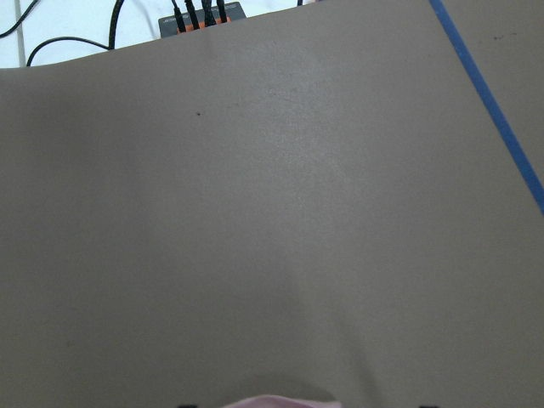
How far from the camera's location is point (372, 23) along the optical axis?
12.82 inches

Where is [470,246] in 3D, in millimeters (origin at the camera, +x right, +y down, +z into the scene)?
(132, 29, 263)

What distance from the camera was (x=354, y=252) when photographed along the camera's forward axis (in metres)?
0.262

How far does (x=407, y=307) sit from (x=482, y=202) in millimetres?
92

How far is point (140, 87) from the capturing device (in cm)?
30.5

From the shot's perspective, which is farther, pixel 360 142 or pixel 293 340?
pixel 360 142

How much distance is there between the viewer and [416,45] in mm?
318

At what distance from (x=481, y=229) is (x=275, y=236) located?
14.0cm

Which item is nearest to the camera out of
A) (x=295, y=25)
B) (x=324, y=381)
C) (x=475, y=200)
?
(x=324, y=381)

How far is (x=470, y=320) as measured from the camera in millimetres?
246

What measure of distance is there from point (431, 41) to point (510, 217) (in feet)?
0.505

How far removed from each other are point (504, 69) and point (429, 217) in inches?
5.67

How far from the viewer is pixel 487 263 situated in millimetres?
259

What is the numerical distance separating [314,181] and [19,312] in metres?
0.210

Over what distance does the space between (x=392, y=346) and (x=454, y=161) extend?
137mm

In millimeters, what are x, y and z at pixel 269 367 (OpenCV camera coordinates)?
(-2, 100, 238)

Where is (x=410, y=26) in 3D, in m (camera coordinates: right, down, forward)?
(0.114, -0.145, 0.324)

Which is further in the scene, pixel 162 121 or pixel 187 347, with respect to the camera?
pixel 162 121

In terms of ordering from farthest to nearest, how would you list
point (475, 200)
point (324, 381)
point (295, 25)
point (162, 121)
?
point (295, 25)
point (162, 121)
point (475, 200)
point (324, 381)

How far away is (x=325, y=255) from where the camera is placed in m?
0.261

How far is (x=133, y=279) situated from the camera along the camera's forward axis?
256 mm

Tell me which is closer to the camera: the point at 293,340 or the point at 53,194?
the point at 293,340

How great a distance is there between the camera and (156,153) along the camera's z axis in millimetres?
286
